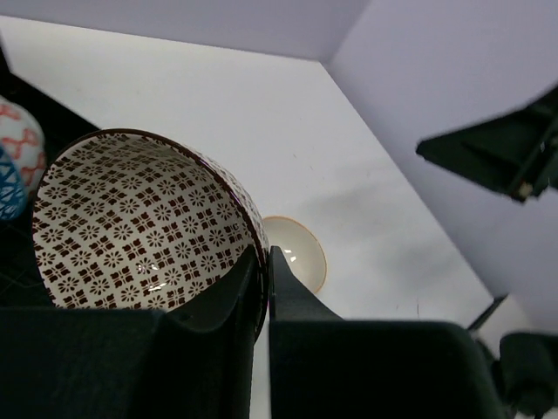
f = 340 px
measured depth of point column 200, row 99 ... 58.8 cm
point column 345, row 94 depth (from camera) ... 90.5 cm
point column 500, row 303/point column 234, row 282 closer to camera ... Point column 234, row 282
distance between point column 451, row 226 and point column 360, row 215 ... 27.8 cm
camera range to point column 451, row 226 ... 76.1 cm
point column 52, row 275 depth ... 16.3 cm
point column 360, row 215 distance from viewpoint ... 62.2 cm
